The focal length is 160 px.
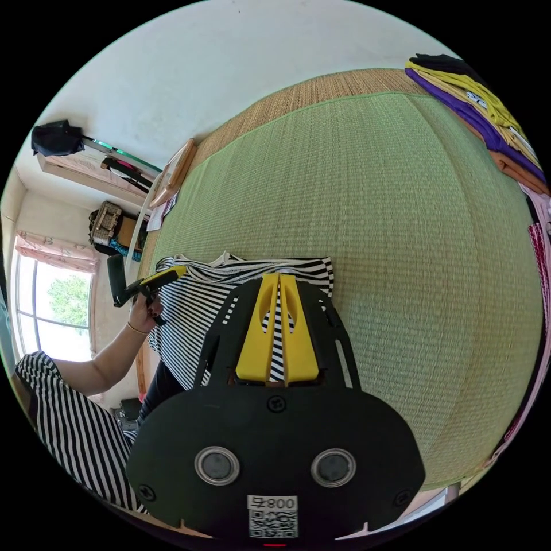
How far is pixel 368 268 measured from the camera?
0.192 meters

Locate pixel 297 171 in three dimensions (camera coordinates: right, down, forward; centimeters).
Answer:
(3.9, -22.2, 28.4)

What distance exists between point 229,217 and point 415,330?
16.77 inches

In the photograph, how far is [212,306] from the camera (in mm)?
339

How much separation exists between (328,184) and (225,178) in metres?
0.344

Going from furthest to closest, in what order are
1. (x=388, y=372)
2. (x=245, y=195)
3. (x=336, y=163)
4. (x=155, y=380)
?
(x=155, y=380)
(x=245, y=195)
(x=336, y=163)
(x=388, y=372)

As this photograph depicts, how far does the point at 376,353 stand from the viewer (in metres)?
0.166

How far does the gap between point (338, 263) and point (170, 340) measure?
1.763ft

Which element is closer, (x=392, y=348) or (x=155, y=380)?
(x=392, y=348)

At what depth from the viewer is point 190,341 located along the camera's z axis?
37.0 centimetres

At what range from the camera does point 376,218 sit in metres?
0.192

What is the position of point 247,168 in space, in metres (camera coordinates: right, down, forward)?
(-0.087, -0.308, 0.378)

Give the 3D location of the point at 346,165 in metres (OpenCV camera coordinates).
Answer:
(0.122, -0.204, 0.227)

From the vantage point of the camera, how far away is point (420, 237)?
6.13 inches

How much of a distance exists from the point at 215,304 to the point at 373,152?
0.435 meters

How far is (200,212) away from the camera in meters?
0.481

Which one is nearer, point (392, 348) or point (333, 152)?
point (392, 348)

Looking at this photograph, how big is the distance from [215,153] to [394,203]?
699 millimetres

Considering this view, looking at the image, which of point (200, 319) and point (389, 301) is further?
point (200, 319)

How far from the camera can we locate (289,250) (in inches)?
10.35

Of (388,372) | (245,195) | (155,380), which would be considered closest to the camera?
(388,372)

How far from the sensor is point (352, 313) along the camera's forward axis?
193mm

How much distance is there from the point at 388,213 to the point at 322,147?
0.209 metres
